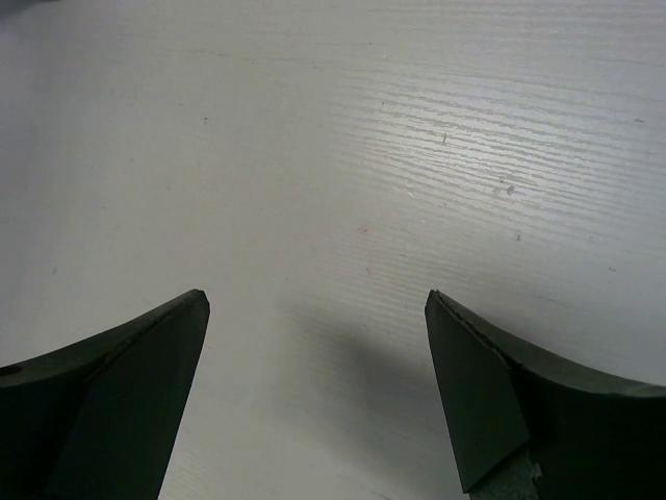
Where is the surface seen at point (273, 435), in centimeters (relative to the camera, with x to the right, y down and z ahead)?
(-3.7, 11.1, 25.2)

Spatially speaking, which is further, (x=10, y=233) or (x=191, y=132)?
(x=10, y=233)

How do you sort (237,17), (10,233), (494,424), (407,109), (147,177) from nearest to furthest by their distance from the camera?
1. (494,424)
2. (407,109)
3. (237,17)
4. (147,177)
5. (10,233)

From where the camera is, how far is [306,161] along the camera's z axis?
233 mm

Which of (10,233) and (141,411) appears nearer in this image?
(141,411)

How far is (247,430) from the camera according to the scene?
26.0 cm

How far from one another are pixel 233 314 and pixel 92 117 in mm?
186

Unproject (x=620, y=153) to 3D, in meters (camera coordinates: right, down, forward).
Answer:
(0.124, -0.044, 0.173)

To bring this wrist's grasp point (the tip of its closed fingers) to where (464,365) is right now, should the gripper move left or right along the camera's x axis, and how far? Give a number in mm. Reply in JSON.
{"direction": "right", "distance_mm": 42}

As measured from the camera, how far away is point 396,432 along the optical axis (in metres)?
0.220

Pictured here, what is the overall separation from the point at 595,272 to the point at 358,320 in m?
0.116

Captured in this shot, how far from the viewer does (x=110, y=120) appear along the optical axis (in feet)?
0.959

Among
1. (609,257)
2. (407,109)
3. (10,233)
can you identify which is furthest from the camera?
(10,233)

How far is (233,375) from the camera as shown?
0.261 m

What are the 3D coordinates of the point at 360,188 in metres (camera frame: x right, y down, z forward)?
(0.015, -0.037, 0.221)

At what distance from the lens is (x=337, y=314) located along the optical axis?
230 millimetres

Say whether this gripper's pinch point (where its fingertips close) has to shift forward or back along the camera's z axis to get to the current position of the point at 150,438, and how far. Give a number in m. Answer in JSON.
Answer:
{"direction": "back", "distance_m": 0.045}

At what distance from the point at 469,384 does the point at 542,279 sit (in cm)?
10.6

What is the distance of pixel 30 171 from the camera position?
1.088 ft

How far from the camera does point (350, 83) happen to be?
0.220 meters

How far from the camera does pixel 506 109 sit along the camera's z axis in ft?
0.625

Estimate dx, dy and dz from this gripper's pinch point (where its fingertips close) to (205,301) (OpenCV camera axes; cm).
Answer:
(-4.1, 0.0, 0.2)

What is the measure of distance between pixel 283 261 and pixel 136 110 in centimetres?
15.5

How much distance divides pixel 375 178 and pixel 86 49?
24.7 cm

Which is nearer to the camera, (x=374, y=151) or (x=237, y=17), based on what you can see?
(x=374, y=151)

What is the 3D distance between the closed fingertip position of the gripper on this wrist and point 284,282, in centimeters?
9.6

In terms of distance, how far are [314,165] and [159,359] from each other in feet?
0.492
